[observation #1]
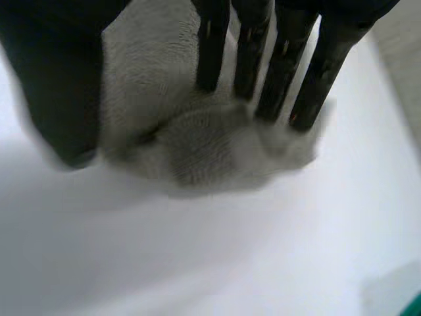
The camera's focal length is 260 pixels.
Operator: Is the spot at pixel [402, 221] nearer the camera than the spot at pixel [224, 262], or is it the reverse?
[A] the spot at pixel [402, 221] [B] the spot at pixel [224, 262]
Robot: B
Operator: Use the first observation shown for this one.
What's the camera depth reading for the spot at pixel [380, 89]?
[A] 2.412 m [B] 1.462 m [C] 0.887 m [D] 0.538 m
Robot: D
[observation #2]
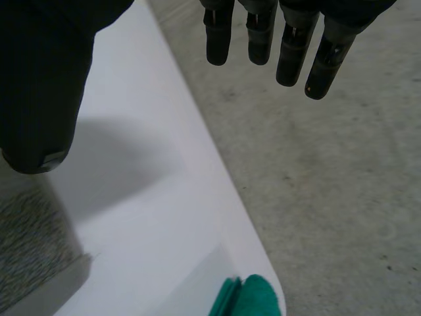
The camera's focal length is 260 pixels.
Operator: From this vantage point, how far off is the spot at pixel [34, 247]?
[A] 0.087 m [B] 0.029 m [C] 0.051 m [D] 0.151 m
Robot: D
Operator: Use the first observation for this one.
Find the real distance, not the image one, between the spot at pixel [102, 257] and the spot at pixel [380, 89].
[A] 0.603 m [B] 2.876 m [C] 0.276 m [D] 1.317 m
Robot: A
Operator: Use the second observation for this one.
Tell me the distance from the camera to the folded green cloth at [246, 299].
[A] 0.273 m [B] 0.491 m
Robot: A
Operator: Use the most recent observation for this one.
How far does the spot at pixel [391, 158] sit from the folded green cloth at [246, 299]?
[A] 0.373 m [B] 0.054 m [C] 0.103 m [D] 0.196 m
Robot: A
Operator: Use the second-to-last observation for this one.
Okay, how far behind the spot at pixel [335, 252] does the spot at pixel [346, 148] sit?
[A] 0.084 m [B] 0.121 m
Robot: A
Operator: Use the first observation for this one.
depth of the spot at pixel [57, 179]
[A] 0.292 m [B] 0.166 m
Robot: B
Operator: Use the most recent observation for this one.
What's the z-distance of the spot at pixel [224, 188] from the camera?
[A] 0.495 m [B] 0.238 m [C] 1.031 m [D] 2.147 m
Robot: A
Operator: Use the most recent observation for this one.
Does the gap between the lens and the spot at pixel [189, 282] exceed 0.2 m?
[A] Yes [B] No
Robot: A
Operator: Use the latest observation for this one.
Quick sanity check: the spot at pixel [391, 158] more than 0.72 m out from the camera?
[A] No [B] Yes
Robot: A
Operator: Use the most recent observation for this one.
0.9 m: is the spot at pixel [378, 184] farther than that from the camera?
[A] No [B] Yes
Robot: A
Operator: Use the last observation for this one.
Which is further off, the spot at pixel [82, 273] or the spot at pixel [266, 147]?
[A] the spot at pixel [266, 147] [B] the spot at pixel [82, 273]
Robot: A
